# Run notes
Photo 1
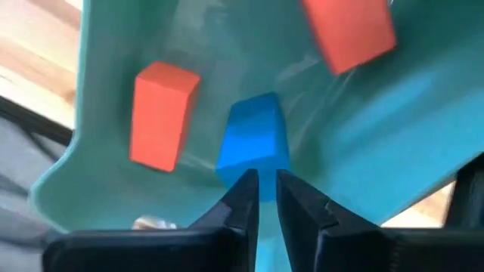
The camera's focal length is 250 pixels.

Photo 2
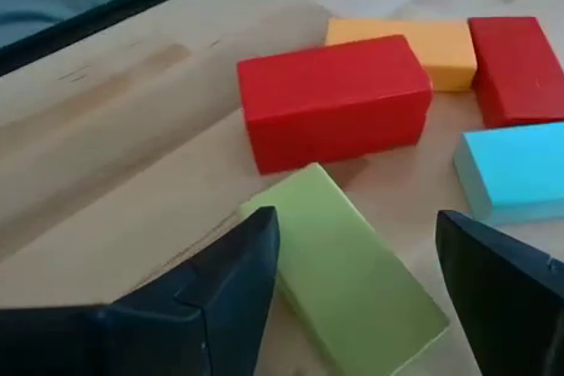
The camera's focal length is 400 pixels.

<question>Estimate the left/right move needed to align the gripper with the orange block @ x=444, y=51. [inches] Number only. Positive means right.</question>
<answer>+1.3</answer>
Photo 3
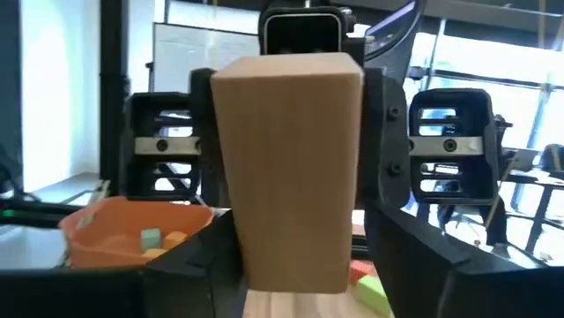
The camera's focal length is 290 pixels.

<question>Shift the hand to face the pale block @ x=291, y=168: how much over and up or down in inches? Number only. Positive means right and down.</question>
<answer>-0.4, -1.1</answer>
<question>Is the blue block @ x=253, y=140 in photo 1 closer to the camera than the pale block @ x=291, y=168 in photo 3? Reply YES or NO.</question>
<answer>NO</answer>
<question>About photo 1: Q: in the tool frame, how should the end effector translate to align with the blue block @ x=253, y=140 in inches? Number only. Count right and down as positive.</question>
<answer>-0.3, -0.4</answer>
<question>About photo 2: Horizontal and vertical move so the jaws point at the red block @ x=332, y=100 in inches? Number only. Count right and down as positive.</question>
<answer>-0.3, -1.2</answer>
